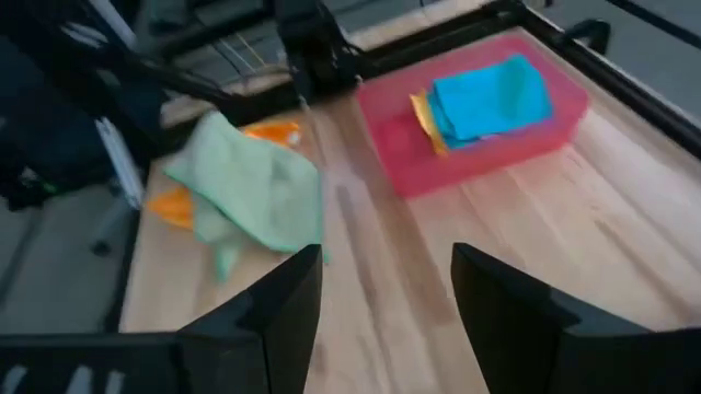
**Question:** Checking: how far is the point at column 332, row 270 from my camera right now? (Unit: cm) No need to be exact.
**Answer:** 43 centimetres

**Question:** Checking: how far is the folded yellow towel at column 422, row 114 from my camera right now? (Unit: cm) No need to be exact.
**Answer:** 52 centimetres

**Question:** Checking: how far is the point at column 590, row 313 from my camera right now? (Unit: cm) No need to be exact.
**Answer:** 6 centimetres

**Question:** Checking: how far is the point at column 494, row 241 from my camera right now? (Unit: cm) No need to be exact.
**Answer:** 40 centimetres

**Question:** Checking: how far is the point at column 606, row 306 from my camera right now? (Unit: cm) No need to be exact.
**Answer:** 33 centimetres

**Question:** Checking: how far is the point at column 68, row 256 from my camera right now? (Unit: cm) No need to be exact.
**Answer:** 180 centimetres

